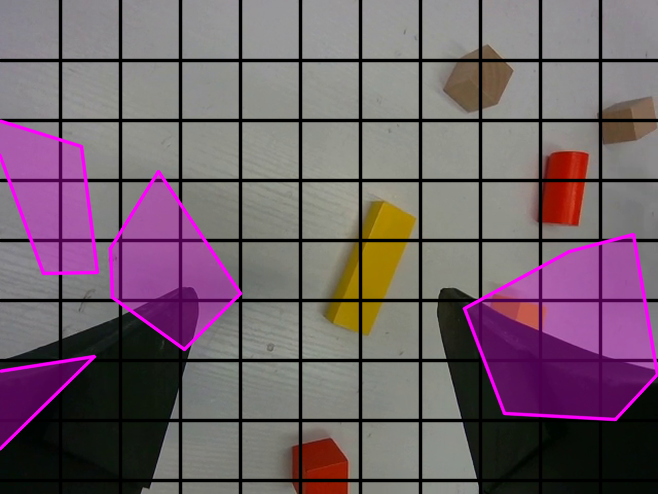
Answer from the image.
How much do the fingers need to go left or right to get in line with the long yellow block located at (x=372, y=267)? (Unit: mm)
right: 30

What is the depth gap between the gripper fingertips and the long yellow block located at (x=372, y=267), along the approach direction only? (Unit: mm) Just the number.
65

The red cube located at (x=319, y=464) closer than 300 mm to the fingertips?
yes

